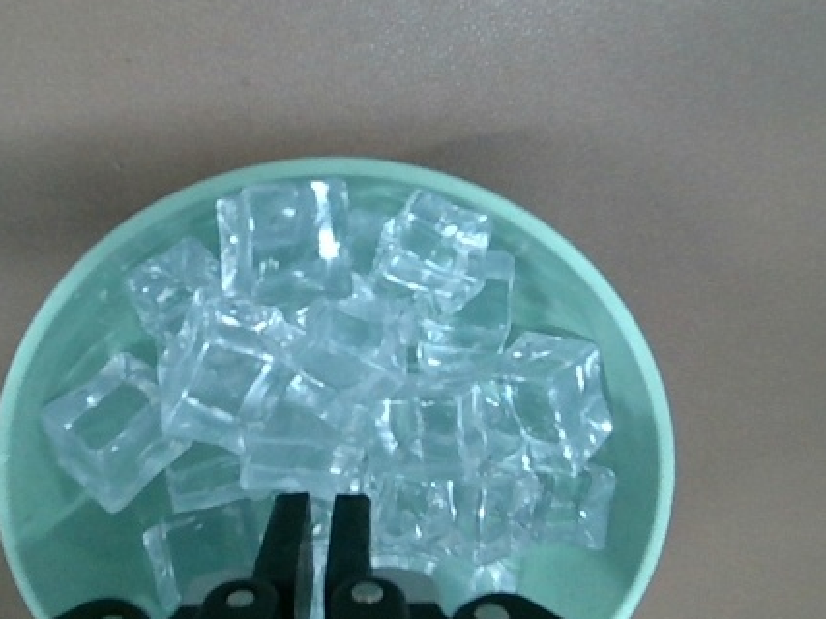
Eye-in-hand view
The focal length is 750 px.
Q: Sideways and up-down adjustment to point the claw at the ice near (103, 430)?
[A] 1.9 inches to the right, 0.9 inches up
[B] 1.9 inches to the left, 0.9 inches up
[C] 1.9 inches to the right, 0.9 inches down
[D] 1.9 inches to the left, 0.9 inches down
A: B
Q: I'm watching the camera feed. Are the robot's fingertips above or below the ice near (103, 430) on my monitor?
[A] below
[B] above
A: A
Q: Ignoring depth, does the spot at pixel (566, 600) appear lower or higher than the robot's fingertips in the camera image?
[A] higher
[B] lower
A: B
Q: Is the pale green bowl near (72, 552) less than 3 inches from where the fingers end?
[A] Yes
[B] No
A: A
